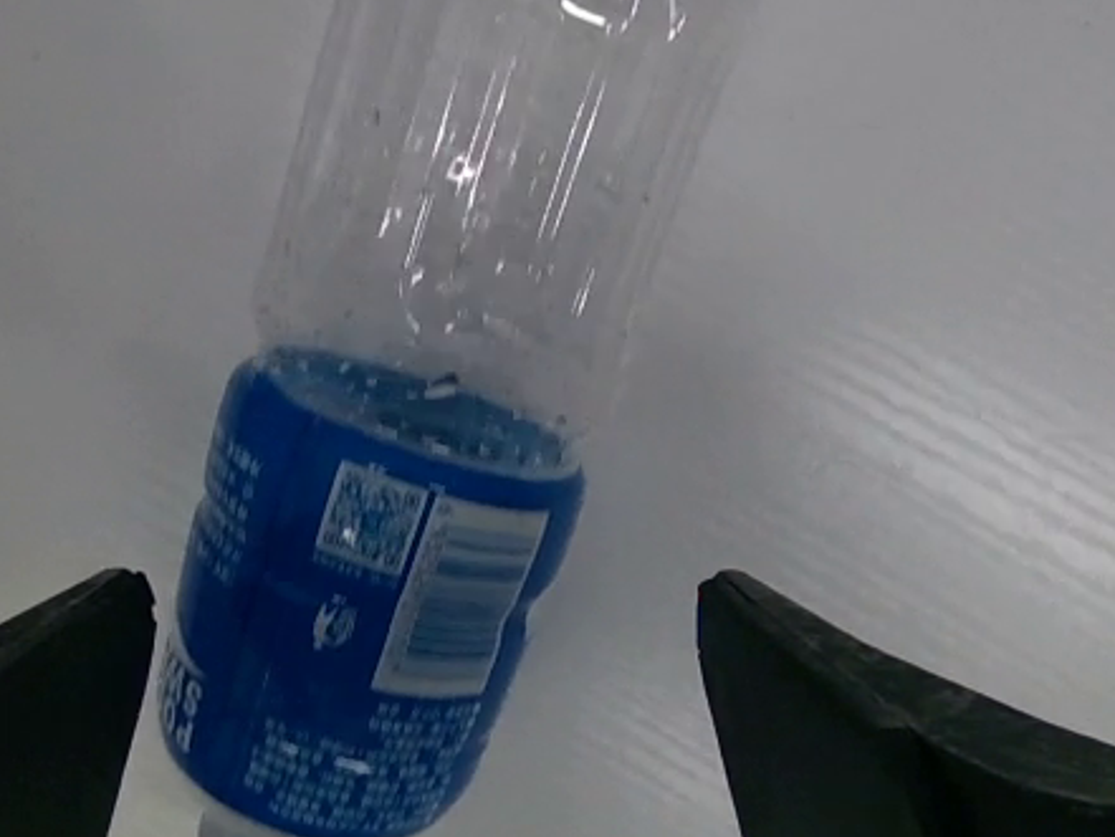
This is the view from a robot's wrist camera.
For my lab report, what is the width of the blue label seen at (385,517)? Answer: 2.2 inches.
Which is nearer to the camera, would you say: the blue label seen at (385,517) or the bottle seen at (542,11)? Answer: The blue label.
